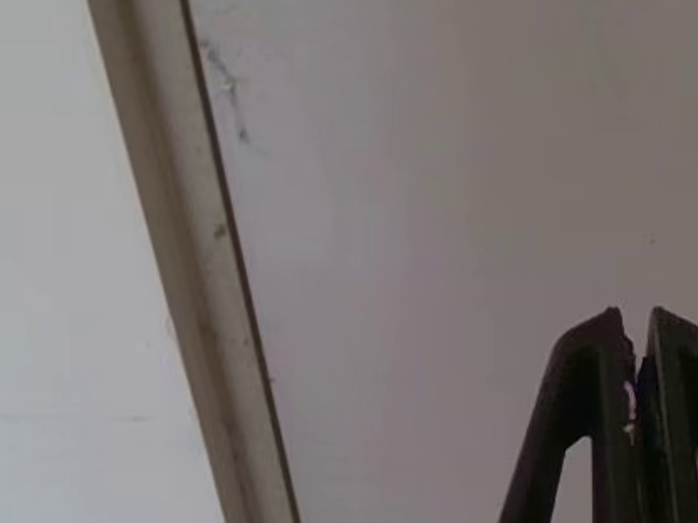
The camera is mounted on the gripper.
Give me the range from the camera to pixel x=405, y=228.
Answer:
about 59.8 cm
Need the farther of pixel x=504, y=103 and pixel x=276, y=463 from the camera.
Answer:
pixel x=276, y=463
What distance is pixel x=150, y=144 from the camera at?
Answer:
about 59.2 cm
